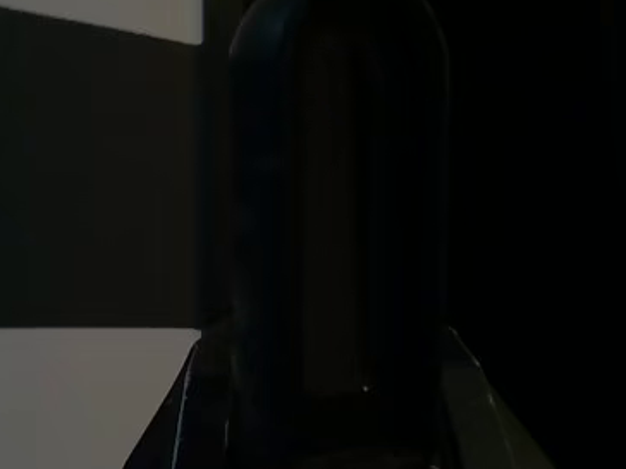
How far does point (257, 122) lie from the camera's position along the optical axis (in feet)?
0.20

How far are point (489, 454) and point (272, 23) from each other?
4.6 centimetres

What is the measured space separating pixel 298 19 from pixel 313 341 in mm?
31

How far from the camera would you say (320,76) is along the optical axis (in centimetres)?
6.5

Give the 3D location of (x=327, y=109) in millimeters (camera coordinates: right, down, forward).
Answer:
(1, -12, 67)

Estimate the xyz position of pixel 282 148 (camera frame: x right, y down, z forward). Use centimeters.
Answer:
(-0.3, -0.8, 6.1)

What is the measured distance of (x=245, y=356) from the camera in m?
0.07

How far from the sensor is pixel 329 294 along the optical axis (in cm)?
7.0

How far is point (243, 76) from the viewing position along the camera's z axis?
60 millimetres

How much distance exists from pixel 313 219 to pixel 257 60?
0.02 m

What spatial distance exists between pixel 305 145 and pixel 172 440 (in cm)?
3.2

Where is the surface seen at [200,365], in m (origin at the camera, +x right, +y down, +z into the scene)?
(-0.012, 0.014, 0.076)

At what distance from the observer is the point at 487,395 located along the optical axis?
7.5cm

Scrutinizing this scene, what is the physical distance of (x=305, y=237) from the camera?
0.220 ft

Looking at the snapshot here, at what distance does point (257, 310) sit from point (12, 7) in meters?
0.50

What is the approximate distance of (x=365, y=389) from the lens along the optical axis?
7.3 centimetres

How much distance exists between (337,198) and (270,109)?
0.01 m

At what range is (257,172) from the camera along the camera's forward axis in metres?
0.06
